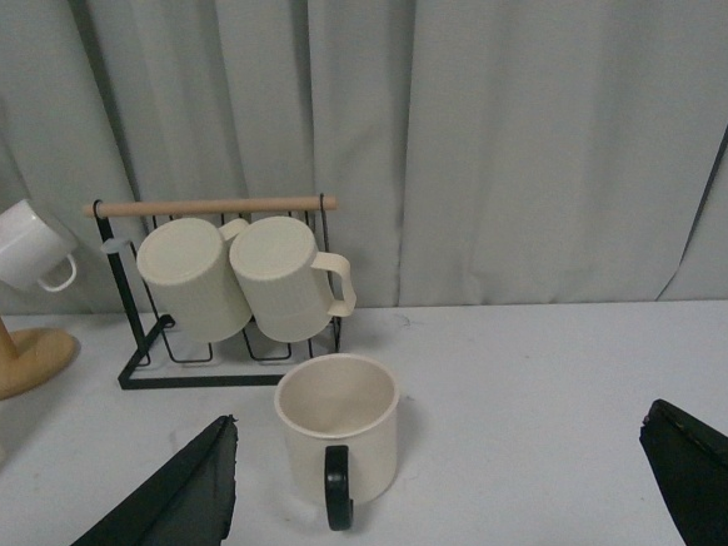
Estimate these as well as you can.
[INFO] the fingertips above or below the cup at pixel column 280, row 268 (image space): below
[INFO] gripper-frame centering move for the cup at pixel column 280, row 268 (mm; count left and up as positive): 90, -109
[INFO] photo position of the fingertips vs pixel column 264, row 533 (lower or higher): higher
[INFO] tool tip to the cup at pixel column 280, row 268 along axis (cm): 29.5
